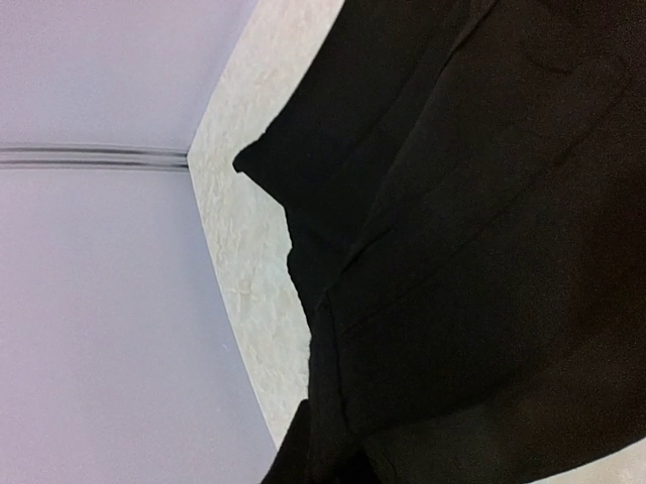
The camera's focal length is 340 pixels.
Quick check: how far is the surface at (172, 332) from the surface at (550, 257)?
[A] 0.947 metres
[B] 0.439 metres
B
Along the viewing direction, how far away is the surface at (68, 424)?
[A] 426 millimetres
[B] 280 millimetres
B
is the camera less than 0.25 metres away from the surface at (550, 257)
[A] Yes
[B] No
A
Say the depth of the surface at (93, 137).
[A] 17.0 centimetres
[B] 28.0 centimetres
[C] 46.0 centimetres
C
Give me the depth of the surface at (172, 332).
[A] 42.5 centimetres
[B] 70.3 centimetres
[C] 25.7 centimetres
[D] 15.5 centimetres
A
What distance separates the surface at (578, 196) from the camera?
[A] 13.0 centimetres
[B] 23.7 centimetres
A
